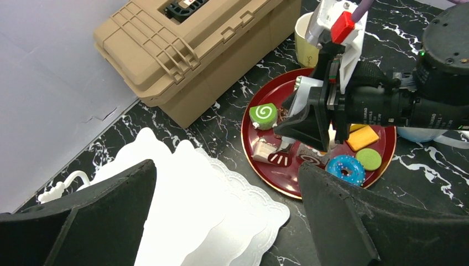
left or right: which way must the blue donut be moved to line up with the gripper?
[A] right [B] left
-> B
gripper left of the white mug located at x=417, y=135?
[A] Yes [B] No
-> A
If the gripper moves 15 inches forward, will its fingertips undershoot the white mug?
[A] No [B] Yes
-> A
